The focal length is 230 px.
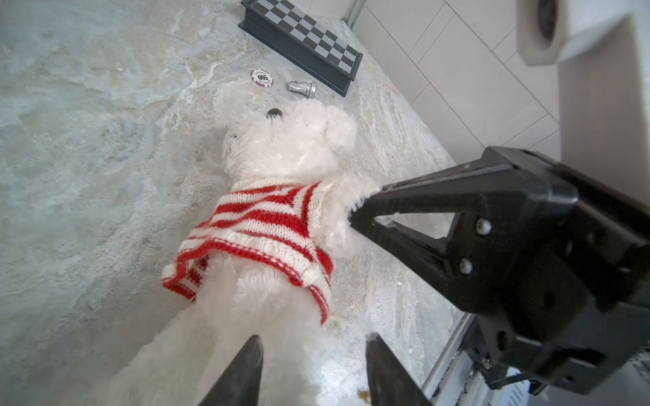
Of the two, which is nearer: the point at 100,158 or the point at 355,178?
the point at 355,178

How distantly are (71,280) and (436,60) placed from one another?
78.4 cm

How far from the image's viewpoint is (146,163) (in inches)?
10.42

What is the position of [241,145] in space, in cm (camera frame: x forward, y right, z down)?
(19.9, -6.4, -5.8)

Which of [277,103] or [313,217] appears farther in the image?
[277,103]

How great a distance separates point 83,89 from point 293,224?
331mm

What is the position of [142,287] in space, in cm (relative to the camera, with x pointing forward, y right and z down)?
(21.4, -16.2, 6.2)

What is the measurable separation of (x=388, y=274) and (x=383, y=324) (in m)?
0.068

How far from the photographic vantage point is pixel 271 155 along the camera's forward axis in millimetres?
195

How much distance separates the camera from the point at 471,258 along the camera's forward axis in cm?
10.6

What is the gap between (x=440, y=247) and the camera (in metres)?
0.135

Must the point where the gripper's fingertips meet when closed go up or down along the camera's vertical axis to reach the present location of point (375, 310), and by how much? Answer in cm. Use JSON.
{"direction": "down", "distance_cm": 6.7}

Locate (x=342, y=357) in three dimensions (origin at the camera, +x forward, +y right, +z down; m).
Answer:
(0.261, 0.033, 0.152)

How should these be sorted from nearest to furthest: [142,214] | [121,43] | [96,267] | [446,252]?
[446,252]
[96,267]
[142,214]
[121,43]

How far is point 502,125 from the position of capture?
0.536m

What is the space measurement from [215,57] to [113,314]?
38.4cm

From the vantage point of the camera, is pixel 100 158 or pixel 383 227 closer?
pixel 383 227

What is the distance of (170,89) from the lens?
0.322 m

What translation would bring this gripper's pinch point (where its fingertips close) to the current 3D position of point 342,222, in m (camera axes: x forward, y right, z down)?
(0.037, 0.017, -0.047)

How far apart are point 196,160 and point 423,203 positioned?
27.9 centimetres

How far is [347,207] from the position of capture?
128 mm

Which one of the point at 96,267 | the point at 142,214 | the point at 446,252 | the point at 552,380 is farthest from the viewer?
the point at 142,214

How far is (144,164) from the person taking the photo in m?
0.263

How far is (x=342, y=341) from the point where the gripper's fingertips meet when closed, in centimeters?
19.8

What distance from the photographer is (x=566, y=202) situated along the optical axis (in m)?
0.083

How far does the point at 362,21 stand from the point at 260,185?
29.91 inches

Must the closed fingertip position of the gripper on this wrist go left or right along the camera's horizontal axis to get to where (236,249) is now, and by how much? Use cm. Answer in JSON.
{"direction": "left", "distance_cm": 4.3}
